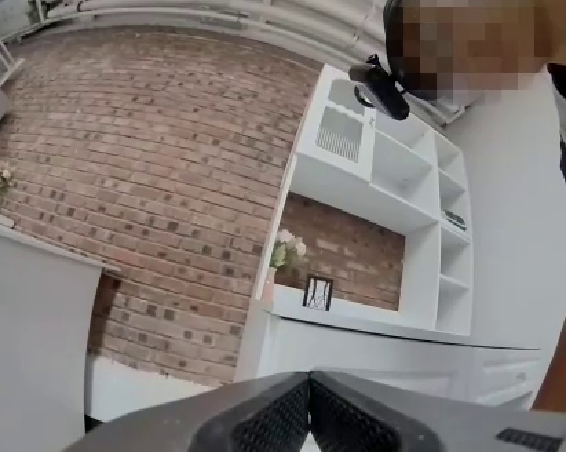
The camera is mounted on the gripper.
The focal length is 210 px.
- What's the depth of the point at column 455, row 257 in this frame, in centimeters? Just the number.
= 92.7
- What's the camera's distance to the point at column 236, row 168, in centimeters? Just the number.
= 106.2
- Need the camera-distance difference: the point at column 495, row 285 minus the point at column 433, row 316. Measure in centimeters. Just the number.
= 15.9
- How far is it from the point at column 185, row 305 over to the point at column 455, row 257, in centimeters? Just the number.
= 139.6
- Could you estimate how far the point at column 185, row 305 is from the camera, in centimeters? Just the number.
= 80.5
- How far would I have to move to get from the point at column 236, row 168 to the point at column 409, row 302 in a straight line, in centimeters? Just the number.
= 109.4
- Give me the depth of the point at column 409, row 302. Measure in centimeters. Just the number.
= 85.2
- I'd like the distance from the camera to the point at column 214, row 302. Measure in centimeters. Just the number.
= 83.2
